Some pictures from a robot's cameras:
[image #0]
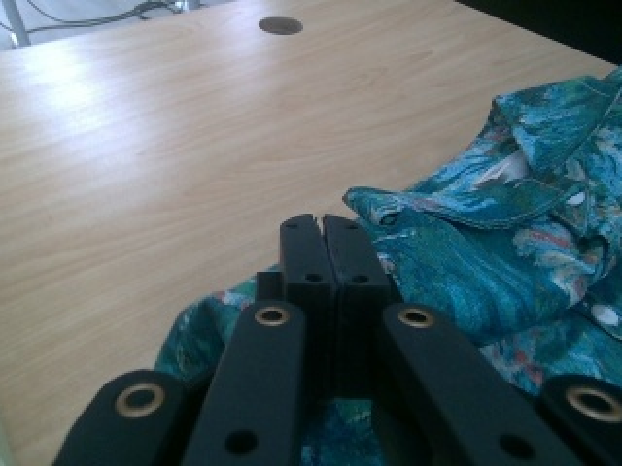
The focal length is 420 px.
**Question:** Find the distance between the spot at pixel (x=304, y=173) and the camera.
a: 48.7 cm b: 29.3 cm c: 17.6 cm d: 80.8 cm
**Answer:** b

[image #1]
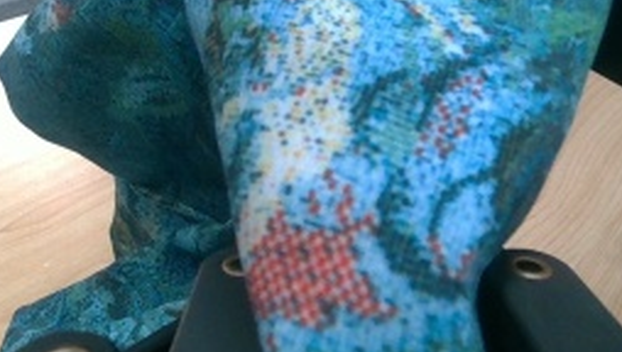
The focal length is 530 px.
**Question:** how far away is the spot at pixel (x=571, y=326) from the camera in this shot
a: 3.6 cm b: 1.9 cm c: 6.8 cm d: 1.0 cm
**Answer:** c

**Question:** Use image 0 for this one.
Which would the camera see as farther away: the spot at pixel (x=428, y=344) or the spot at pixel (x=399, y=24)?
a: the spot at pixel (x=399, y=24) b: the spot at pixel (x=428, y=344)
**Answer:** a

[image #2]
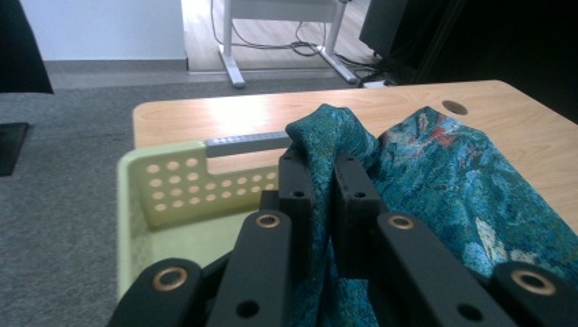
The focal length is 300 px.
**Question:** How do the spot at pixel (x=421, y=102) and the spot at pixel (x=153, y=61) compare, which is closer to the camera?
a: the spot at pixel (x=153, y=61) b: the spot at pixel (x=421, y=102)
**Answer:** b

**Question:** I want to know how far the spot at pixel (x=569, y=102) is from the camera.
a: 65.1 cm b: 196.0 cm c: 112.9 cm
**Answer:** c

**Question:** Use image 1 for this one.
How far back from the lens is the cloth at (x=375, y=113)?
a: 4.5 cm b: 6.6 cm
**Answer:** b

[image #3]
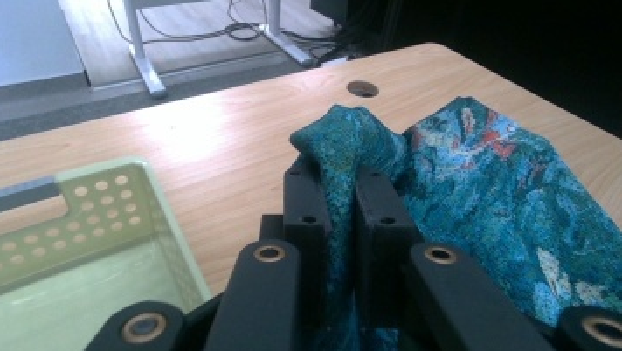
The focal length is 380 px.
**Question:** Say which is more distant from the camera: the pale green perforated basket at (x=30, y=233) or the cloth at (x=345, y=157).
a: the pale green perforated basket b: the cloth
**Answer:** a

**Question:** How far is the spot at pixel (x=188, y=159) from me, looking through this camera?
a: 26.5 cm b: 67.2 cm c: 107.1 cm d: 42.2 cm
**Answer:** d

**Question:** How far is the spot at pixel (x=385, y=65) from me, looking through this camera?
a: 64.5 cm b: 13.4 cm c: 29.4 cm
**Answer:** a

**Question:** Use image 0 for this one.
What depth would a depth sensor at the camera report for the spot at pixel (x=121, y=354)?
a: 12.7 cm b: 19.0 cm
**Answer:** b

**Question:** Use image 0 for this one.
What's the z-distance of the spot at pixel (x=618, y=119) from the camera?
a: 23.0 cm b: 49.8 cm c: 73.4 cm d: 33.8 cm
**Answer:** a

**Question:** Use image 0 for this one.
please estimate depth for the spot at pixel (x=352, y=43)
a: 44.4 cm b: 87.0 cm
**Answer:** a

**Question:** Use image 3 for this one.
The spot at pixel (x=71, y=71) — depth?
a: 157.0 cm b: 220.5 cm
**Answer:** a

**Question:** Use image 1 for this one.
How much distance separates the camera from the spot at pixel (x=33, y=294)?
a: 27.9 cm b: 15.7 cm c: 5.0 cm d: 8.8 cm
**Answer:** a

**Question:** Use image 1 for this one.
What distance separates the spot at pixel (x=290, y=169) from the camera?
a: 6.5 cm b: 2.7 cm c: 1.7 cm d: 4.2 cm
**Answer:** a

